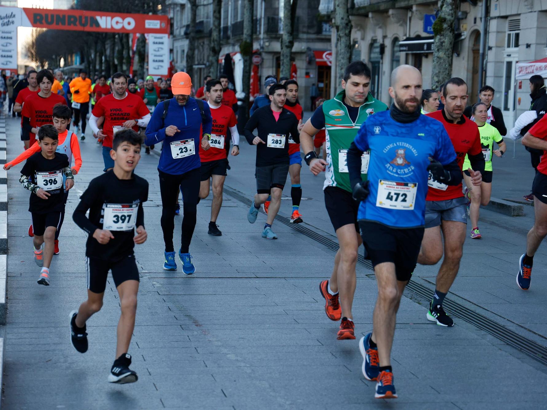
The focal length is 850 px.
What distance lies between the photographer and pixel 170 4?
187 feet

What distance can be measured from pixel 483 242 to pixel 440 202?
14.2ft

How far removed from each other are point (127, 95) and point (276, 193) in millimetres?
2450

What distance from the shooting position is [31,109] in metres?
10.7

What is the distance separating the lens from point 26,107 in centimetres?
1074

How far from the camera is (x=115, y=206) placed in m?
5.03

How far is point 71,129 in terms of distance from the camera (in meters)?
26.7

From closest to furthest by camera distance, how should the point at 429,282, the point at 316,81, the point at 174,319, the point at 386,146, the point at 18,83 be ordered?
1. the point at 386,146
2. the point at 174,319
3. the point at 429,282
4. the point at 18,83
5. the point at 316,81

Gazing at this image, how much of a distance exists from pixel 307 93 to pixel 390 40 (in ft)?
55.0

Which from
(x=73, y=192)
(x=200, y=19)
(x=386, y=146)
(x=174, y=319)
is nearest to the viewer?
(x=386, y=146)

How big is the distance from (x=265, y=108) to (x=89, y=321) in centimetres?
501

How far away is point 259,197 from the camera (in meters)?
10.3

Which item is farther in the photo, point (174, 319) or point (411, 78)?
point (174, 319)

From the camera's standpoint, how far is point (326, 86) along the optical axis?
55.2 meters

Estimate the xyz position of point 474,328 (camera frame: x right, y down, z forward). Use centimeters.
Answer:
(147, 91, 620)

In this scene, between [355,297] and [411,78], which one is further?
[355,297]

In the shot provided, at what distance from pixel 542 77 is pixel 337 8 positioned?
835 centimetres

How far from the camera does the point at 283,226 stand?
1098 centimetres

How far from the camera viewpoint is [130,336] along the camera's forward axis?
479 centimetres

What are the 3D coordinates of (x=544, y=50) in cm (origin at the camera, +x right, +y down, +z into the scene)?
(826, -472, 2578)

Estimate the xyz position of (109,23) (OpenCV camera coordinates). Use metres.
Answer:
(-7.65, -8.46, 39.54)

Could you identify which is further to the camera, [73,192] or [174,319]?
[73,192]

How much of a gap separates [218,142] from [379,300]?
581cm
